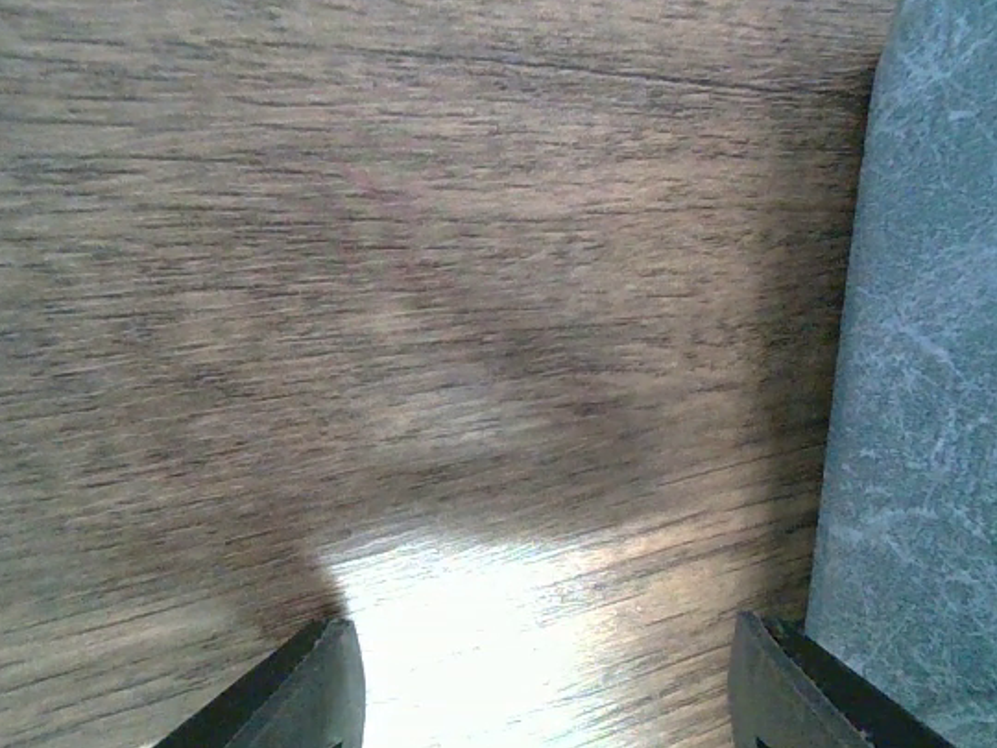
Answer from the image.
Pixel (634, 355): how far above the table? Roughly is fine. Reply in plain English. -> It's 0 centimetres up.
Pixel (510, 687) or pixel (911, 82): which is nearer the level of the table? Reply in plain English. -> It's pixel (510, 687).
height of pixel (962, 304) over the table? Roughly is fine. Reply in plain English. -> It's 3 centimetres up.
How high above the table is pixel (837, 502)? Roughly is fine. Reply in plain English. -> Its height is 2 centimetres.
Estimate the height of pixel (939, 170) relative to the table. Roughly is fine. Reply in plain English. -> It's 3 centimetres up.
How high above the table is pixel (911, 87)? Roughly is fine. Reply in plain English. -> It's 2 centimetres up.
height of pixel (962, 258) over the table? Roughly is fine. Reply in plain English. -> It's 3 centimetres up.
